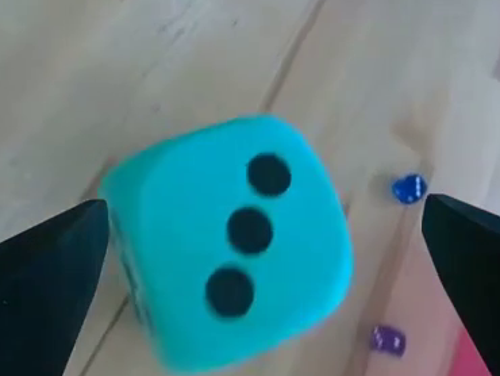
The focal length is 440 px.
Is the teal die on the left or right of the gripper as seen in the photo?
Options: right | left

left

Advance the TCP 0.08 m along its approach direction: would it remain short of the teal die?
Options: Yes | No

No

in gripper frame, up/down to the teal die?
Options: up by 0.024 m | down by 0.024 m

down by 0.024 m

